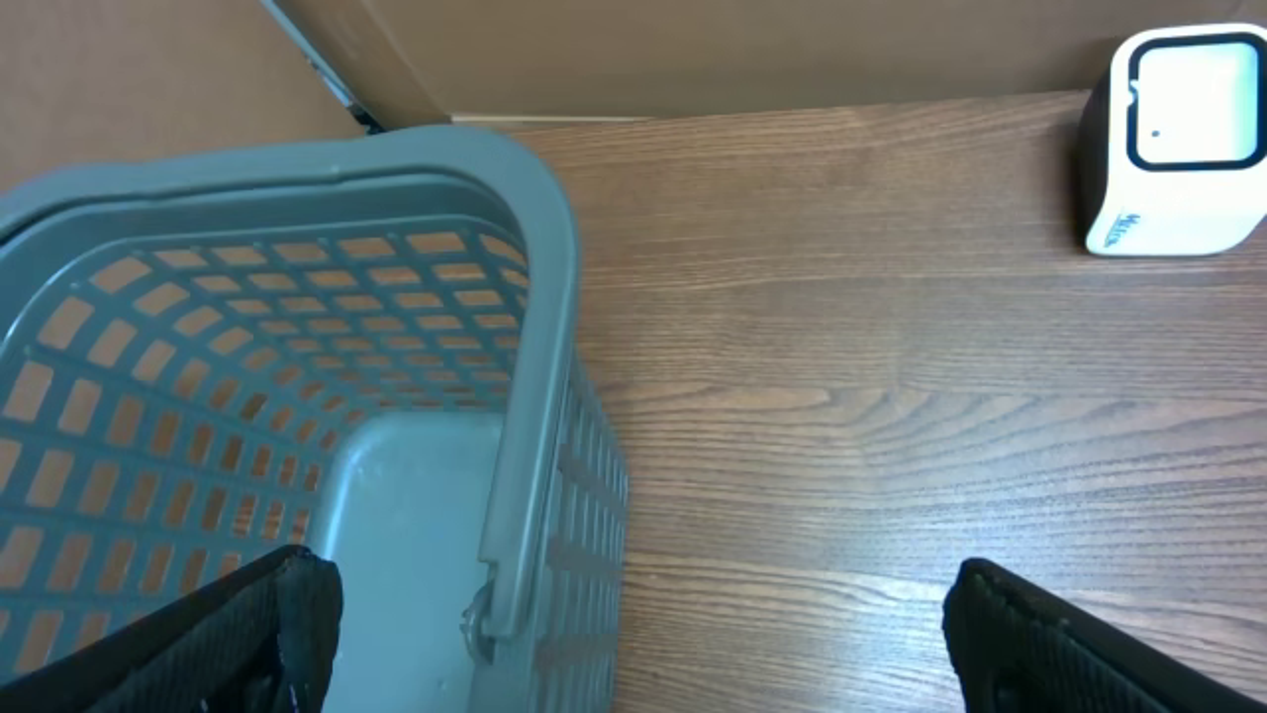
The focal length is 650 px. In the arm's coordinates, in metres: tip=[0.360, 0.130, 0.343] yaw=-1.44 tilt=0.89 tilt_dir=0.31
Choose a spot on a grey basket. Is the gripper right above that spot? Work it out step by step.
Grey basket: at (274, 323)
Spot straight below the gripper: (750, 630)
Gap right in the picture ≈ -0.253 m
Gap up in the picture ≈ 0.157 m
Picture right, in the arm's axes = (cos(yaw), sin(yaw)) = (cos(-1.44), sin(-1.44)) = (0.130, -0.991)
Picture up, in the arm's axes = (-sin(yaw), cos(yaw)) = (0.991, 0.130)
Move = gap right × picture right + gap up × picture up = -0.253 × (0.130, -0.991) + 0.157 × (0.991, 0.130) = (0.123, 0.271) m
Target = tip + move = (0.360, 0.130) + (0.123, 0.271) = (0.483, 0.401) m
Distance to move = √(0.123² + 0.271²) = 0.298 m
Lined up (within 0.02 m)? 0.298 ≥ 0.02, so no
